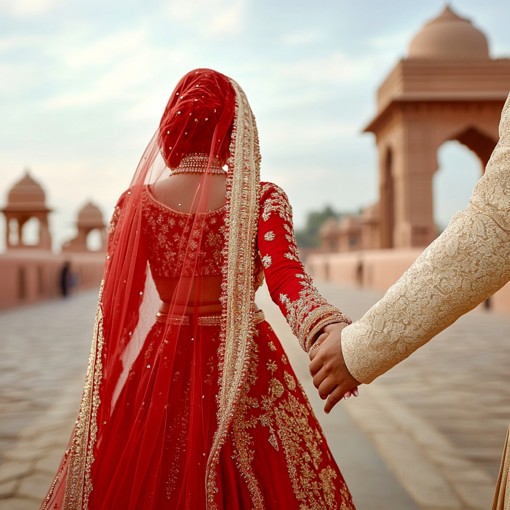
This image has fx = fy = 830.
The real-world distance between the gold embroidered sleeve located at column 290, row 270 and the pearl necklace located at column 197, row 165 is approximately 0.42 m.
